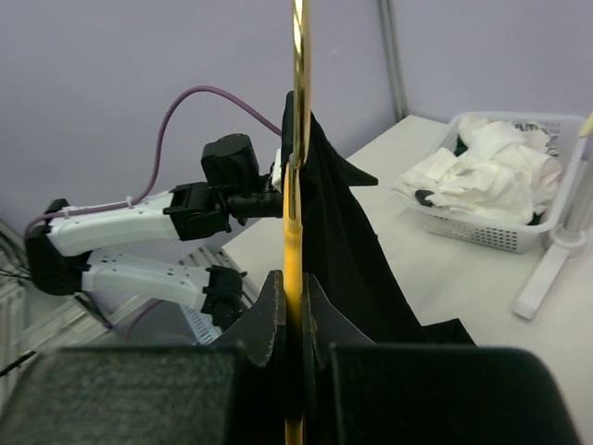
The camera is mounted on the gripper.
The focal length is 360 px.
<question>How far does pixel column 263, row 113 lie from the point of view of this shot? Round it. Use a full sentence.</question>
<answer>Pixel column 263, row 113 is at a depth of 90 cm.</answer>
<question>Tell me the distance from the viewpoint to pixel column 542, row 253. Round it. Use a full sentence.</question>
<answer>From where the picture was taken, pixel column 542, row 253 is about 65 cm away.</answer>
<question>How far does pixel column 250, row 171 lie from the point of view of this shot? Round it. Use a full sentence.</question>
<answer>The distance from the camera to pixel column 250, row 171 is 48 cm.</answer>
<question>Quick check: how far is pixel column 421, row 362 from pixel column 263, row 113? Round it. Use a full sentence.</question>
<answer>In the real scene, pixel column 421, row 362 and pixel column 263, row 113 are separated by 92 cm, point to point.</answer>
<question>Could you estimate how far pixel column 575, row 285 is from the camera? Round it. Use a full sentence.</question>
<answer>The estimated depth of pixel column 575, row 285 from the camera is 59 cm.</answer>
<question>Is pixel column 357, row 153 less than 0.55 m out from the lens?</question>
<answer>no</answer>
